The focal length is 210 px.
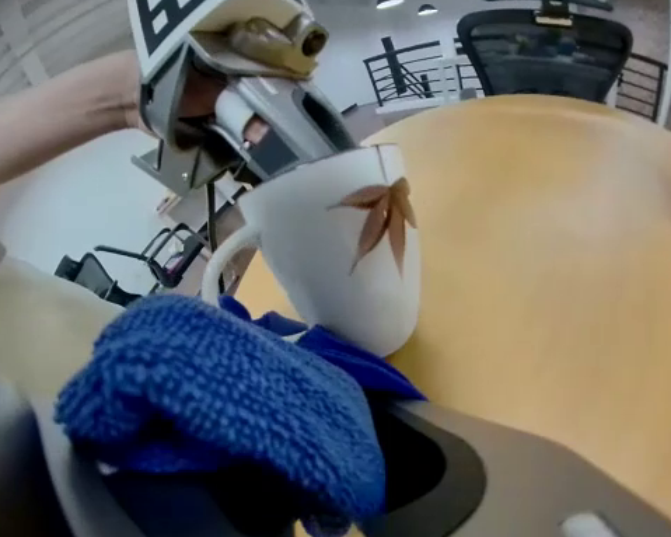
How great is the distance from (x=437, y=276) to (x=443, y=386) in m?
0.079

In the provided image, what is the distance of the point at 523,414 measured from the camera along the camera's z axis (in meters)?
0.071

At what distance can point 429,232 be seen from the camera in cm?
17.9

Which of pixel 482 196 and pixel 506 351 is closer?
pixel 506 351

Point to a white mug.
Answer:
[338, 254]

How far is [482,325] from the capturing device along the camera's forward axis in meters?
0.111

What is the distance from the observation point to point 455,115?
0.334 metres

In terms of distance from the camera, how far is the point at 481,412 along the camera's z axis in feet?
0.271

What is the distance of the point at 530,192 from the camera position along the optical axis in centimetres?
15.6

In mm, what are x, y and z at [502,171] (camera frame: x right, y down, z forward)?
(185, -115, 189)

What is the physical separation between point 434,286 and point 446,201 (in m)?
0.105

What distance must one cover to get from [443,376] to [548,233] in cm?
14.7

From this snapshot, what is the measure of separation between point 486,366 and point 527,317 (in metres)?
0.043

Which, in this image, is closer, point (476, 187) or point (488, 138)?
point (476, 187)

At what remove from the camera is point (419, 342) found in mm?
124

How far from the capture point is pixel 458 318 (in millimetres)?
122

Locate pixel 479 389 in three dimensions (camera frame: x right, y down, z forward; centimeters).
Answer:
(8.0, 6.6, 9.1)

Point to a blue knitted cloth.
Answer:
(226,414)

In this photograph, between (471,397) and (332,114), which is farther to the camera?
(332,114)
